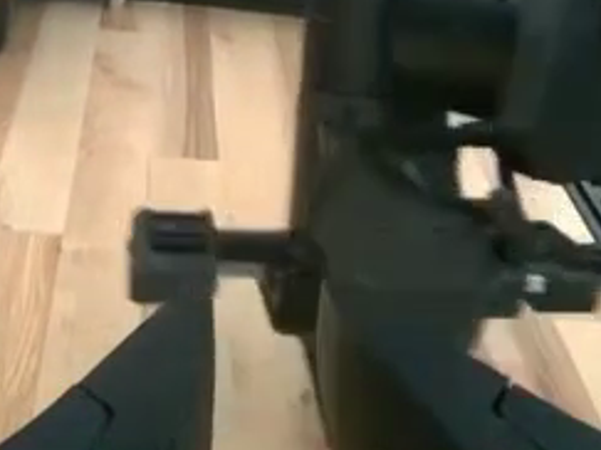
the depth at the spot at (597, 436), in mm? Roughly 70 millimetres
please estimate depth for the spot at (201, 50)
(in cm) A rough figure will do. Roughly 60 centimetres
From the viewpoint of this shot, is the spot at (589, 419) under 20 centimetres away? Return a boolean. False
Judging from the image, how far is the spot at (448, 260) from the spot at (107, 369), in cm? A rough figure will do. Roughly 19 centimetres
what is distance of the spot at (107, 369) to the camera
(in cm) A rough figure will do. Roughly 8 centimetres
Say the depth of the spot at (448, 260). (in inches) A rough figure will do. Roughly 10 inches
